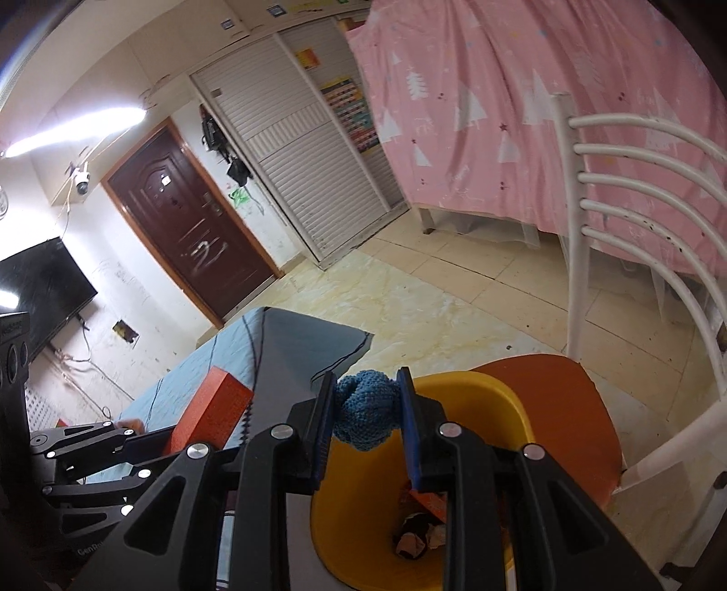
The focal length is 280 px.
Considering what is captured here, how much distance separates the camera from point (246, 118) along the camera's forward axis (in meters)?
1.518

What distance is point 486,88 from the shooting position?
0.785 m

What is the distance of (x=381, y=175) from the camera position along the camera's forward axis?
2178 mm

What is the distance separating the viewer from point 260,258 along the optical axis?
2567 mm

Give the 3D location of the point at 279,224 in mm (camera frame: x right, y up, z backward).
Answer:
(-826, 825, -2506)

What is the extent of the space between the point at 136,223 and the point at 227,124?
1.296 meters

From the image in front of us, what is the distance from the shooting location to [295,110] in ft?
5.389

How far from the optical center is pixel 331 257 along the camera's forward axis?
7.368 ft

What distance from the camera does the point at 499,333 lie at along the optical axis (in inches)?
40.21

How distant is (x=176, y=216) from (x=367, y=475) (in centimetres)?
269.2

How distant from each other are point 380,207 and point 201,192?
1668 millimetres

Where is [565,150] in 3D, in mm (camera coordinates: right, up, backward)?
(238, 190, -226)

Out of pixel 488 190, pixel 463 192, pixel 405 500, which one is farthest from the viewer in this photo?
pixel 463 192

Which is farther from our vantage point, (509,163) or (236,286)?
(236,286)

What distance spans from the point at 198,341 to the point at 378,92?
2.719 m

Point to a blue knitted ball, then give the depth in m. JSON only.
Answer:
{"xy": [366, 409], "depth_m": 0.098}

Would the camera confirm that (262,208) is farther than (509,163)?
Yes

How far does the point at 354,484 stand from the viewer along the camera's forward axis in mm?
287
